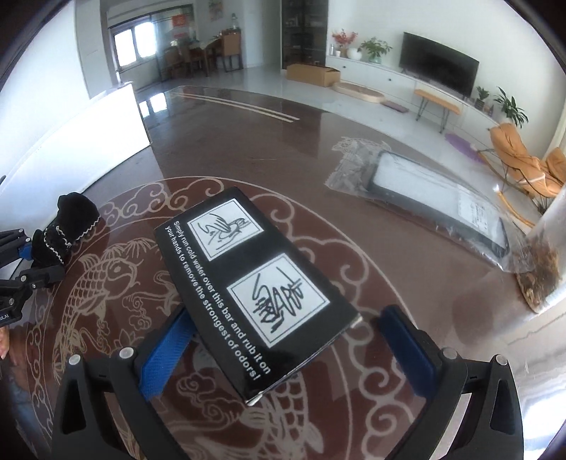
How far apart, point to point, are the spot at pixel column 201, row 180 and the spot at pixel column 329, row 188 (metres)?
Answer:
Just about 0.111 metres.
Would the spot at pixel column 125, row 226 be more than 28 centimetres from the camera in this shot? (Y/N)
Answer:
N
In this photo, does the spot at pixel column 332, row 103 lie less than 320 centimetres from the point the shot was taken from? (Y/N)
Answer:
Y
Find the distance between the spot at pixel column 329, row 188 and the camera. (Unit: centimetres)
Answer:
16.9 centimetres from the camera.
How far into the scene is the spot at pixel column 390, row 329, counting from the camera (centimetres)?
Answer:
I'd estimate 9.2 centimetres.
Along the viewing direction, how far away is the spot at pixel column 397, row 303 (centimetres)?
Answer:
Estimated at 11.2 centimetres.
